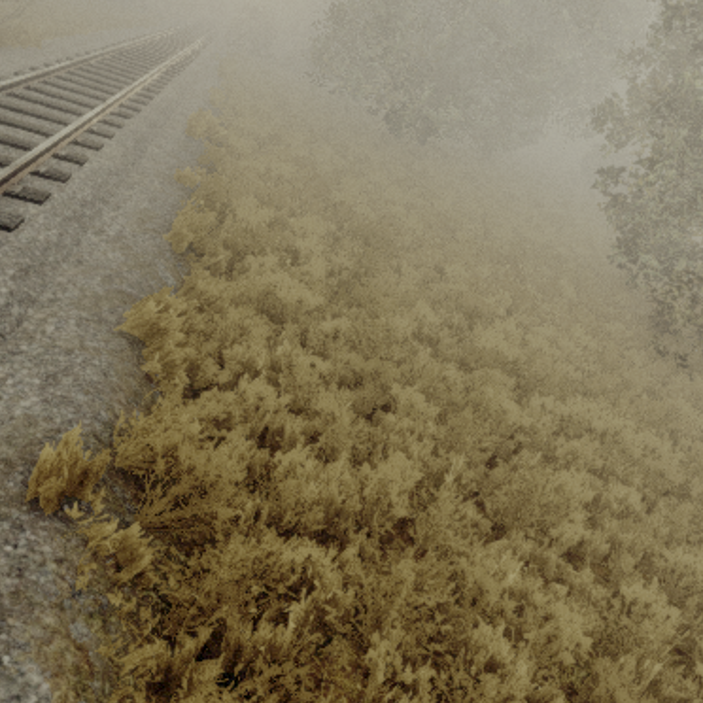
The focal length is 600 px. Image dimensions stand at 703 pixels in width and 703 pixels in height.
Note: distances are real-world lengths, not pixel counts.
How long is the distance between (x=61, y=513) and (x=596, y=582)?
434 cm

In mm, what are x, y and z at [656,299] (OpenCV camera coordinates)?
(6380, -1125, 12068)

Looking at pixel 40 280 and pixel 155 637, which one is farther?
pixel 40 280

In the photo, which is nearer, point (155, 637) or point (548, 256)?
point (155, 637)

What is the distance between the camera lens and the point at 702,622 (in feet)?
19.2

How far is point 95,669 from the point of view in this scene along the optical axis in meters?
3.65

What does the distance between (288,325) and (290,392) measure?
46.9 inches

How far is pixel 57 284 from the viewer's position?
6.33m

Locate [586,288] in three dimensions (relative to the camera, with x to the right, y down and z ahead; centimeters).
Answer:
(552, -153, 1361)

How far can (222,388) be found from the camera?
6613 mm

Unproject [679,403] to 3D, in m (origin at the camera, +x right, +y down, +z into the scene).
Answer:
(5.10, 0.76, 9.16)

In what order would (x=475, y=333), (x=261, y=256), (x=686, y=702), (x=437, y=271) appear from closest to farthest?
(x=686, y=702) → (x=475, y=333) → (x=261, y=256) → (x=437, y=271)

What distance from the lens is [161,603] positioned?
14.1 feet

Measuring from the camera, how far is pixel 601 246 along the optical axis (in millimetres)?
19214

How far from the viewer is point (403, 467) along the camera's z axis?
18.4ft

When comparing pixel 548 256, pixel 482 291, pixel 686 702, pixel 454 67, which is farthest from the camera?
pixel 454 67

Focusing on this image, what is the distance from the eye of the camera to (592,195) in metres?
31.8

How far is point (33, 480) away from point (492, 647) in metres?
3.25

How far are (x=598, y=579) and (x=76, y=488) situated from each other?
15.2ft

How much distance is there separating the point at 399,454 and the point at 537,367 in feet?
11.5

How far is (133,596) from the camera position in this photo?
4154 millimetres

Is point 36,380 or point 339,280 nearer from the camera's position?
point 36,380
